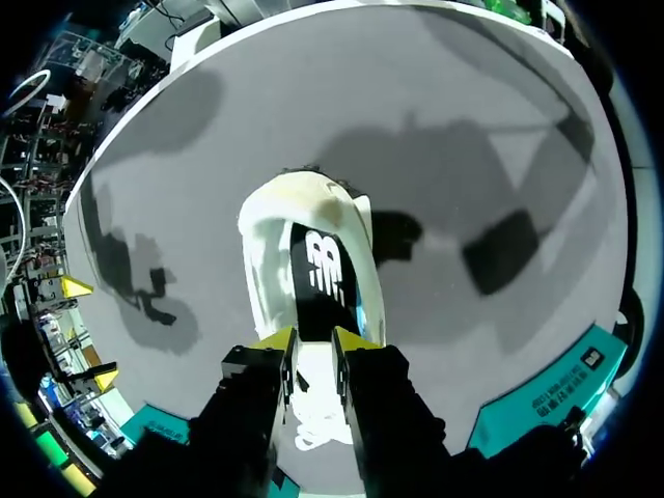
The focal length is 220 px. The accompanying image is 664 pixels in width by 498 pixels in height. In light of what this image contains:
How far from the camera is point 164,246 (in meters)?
0.239

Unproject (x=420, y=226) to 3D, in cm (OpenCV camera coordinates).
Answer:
(9.2, -1.9, 19.4)

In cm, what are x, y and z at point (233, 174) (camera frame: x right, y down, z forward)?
(-9.5, -7.7, 21.3)

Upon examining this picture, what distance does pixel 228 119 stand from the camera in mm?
206

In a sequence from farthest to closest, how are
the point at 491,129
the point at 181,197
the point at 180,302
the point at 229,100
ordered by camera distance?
the point at 180,302 > the point at 181,197 > the point at 229,100 > the point at 491,129

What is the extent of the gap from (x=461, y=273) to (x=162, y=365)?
1.595 feet

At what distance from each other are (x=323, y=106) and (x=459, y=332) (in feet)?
0.934

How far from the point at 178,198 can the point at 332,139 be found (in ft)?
0.643

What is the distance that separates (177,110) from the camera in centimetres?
21.3

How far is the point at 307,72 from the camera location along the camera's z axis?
18.6cm

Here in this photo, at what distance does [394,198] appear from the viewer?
0.637ft

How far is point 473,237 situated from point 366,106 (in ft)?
0.560

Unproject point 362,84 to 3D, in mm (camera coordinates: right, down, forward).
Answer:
(41, -169, 181)

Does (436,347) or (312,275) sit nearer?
(312,275)

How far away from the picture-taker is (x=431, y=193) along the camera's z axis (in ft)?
0.617

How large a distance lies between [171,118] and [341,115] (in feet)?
0.787

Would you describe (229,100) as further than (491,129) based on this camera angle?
Yes

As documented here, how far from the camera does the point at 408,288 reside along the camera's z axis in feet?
0.666

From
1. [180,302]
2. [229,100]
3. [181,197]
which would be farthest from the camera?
[180,302]

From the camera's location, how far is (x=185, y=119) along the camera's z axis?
213mm

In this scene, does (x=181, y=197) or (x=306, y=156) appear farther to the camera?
(x=181, y=197)

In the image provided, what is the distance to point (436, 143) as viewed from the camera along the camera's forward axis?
180 mm

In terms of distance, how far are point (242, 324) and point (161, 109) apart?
339 mm
